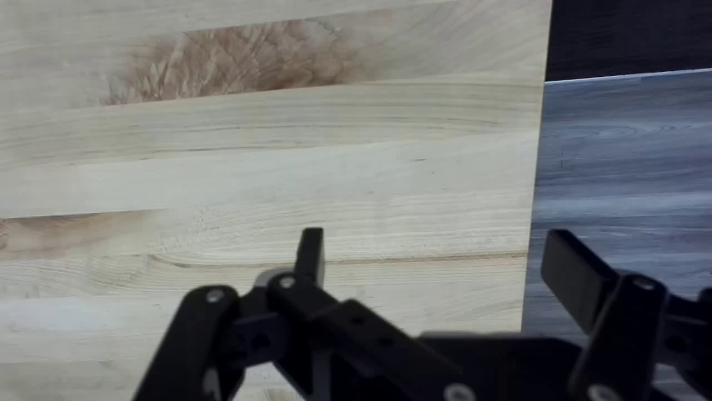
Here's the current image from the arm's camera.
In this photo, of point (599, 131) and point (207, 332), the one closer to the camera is point (207, 332).
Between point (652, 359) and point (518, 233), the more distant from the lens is point (518, 233).
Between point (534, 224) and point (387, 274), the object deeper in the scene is point (534, 224).
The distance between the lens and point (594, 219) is 1271 millimeters.
